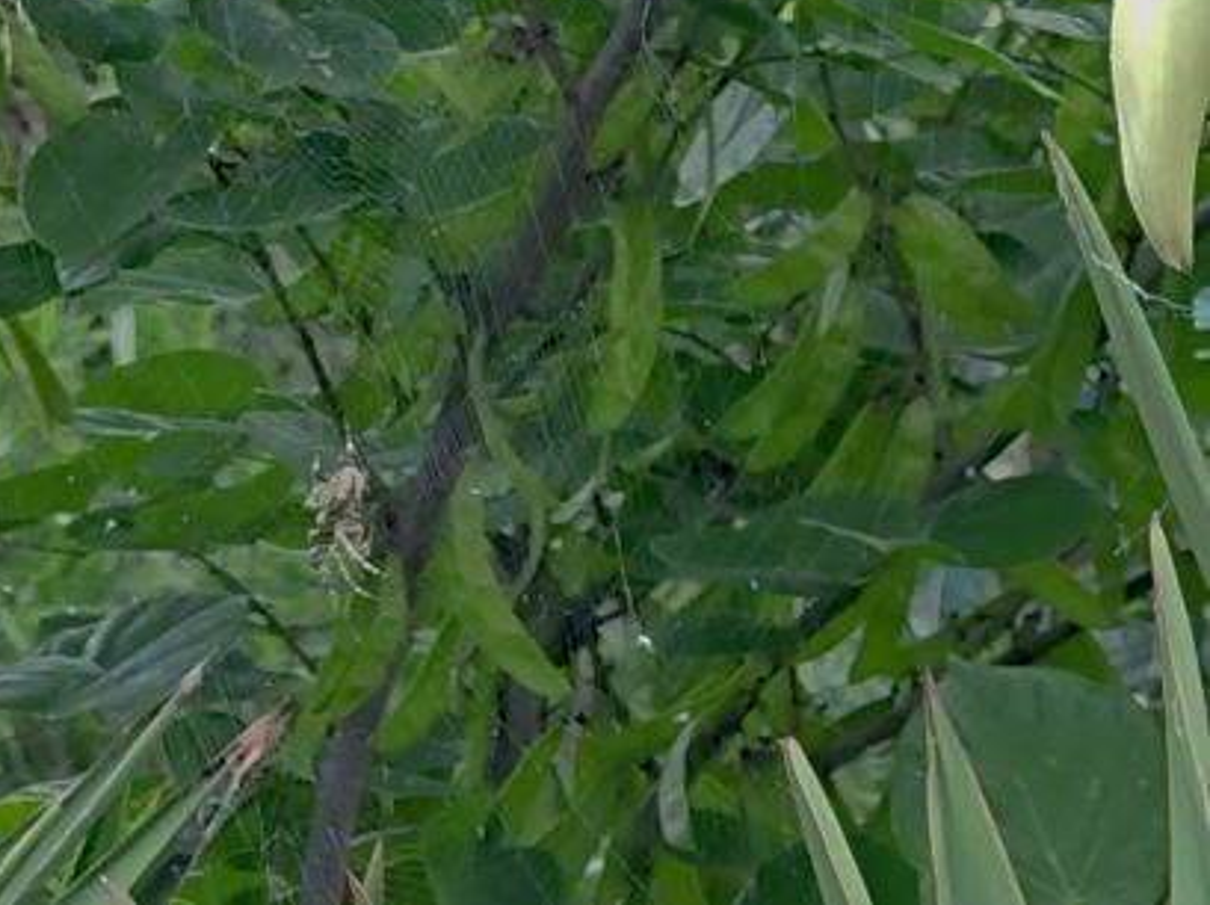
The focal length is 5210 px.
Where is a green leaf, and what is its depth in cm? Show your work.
Position in the image: (628, 320)
Opposite edges: (610, 433), (646, 205)
Span in pixels = sqrt((646 - 610)^2 + (433 - 205)^2) = 231 px
Real span: about 6.9 cm
Depth = focal length * real span / span in pixels = 5210 * 6.9 / 231 = 155.6 cm
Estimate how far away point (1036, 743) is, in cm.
154.8
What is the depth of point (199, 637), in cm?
169.3
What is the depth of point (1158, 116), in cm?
112.7
